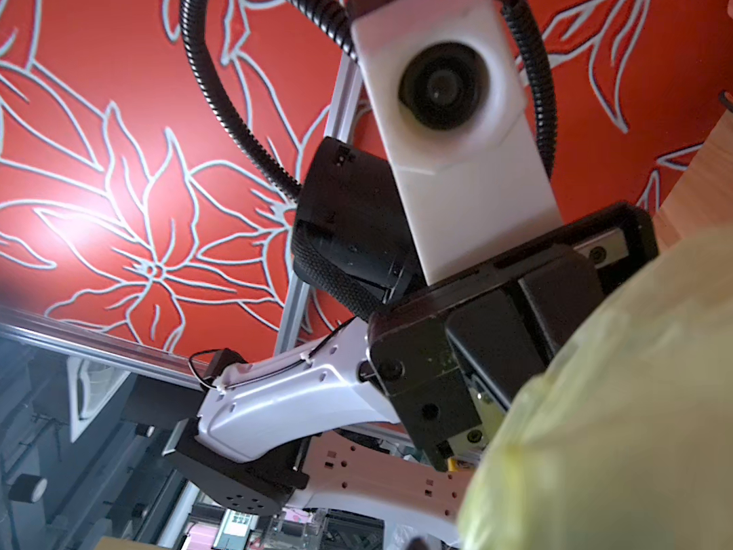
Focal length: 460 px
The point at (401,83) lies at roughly 135 millimeters from the camera.
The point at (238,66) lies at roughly 618 millimeters from the camera.
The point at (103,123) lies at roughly 674 millimeters from the camera.
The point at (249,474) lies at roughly 425 millimeters from the camera.
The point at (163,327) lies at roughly 839 millimeters from the camera.
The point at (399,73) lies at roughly 133 millimeters from the camera.
